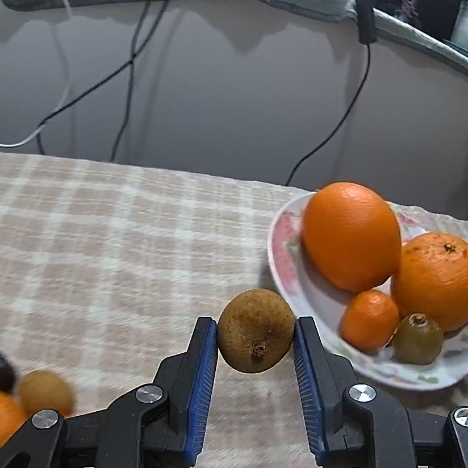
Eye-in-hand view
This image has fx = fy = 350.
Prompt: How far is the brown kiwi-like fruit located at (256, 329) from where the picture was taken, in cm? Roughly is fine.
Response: 11 cm

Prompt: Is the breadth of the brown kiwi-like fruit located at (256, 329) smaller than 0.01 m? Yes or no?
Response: No

